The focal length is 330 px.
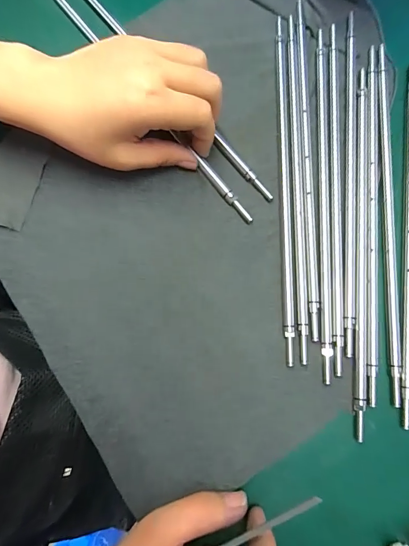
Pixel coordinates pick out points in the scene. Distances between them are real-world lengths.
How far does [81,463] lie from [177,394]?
8.37 inches

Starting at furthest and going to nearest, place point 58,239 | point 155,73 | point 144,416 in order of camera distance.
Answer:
point 58,239 → point 144,416 → point 155,73

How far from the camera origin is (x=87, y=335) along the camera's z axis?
23.3cm

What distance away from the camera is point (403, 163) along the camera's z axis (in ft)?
0.796

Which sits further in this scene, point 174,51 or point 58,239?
point 58,239

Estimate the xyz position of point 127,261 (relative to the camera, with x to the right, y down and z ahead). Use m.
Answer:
(-0.055, -0.008, 0.239)

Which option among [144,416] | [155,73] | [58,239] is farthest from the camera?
[58,239]

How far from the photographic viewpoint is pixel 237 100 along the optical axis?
267mm

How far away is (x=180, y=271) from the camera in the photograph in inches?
9.41

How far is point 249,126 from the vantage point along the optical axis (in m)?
0.261

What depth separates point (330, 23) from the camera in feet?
0.890

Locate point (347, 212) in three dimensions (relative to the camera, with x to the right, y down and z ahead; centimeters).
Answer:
(10.9, -4.6, 24.1)

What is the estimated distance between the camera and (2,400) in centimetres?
31.8

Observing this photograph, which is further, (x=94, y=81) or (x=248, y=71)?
(x=248, y=71)

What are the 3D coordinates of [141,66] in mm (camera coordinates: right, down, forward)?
(-37, -123, 197)

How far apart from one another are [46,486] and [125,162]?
329 mm

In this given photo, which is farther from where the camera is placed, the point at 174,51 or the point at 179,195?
the point at 179,195

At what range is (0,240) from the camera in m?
0.250

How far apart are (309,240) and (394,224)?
0.064 meters

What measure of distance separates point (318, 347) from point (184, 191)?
152 mm

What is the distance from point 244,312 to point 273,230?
65mm

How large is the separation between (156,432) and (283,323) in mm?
113

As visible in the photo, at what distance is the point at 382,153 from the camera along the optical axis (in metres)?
0.246
